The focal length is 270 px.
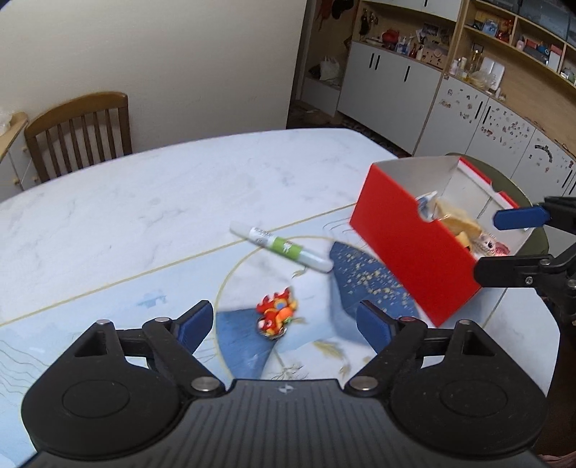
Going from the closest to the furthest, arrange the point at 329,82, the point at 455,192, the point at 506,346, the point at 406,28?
1. the point at 506,346
2. the point at 455,192
3. the point at 406,28
4. the point at 329,82

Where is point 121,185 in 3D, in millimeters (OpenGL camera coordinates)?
(-282, 94, -395)

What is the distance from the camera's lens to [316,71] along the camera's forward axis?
2608mm

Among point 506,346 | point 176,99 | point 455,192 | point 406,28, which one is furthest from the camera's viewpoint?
point 406,28

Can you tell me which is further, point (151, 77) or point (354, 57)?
point (354, 57)

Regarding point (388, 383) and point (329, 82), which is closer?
point (388, 383)

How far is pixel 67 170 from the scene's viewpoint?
31.82 inches

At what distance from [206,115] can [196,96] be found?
4.32 inches

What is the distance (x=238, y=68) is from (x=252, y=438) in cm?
130.9

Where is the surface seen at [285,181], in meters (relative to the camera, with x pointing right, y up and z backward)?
(0.000, 0.100, -0.458)

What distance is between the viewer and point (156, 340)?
0.079m

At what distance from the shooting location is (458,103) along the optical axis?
4.885ft

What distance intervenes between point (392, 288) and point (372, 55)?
2.408 meters

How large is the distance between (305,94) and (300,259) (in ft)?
10.034

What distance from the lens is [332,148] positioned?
58.0 centimetres

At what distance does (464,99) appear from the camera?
1433 millimetres

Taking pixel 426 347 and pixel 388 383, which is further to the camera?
pixel 426 347

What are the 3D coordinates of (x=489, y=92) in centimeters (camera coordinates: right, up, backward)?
(156.0, 113.3, -138.5)

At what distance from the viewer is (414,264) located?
1.004 feet

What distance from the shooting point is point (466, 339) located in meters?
0.077

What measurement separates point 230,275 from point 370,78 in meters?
2.430

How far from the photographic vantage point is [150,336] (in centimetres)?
8.1

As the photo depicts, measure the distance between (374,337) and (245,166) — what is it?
421 millimetres
